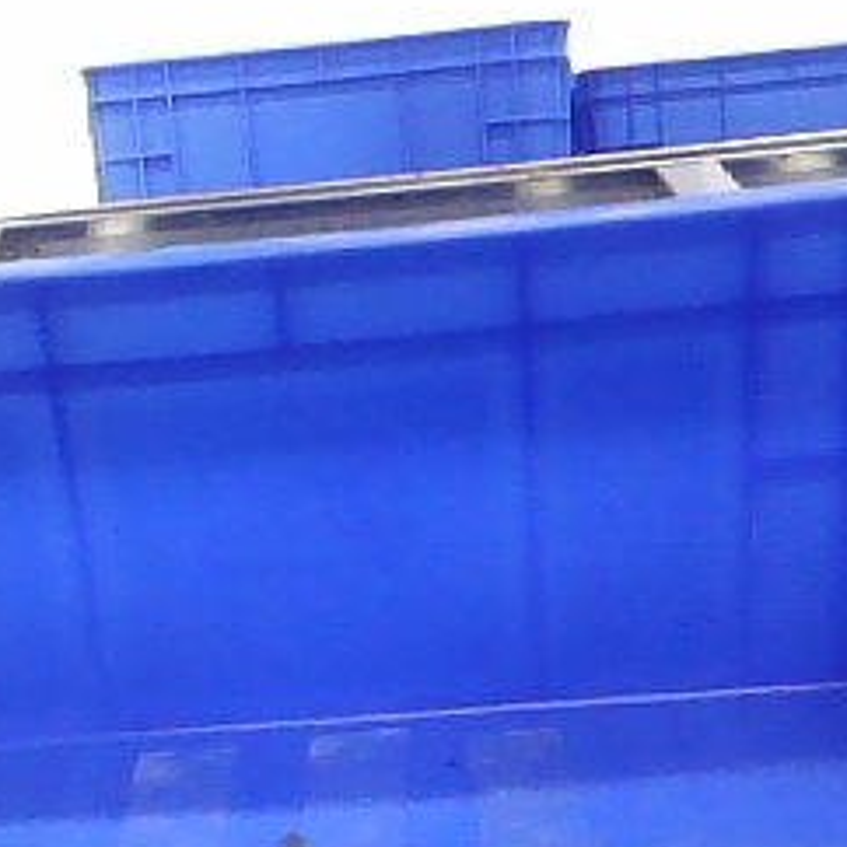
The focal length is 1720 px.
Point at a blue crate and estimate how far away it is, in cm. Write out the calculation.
Location: (456, 96)
Endpoints: (96, 136), (570, 87)
Span in the image = √((570 − 96)² + (136 − 87)²) = 477 px
Real span ≈ 41.5 cm
Depth = focal length × real span ÷ span in the image = 1720 × 41.5 ÷ 477 = 149.6 cm
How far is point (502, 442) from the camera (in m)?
0.514
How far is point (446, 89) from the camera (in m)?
1.503
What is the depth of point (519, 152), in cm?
150.4
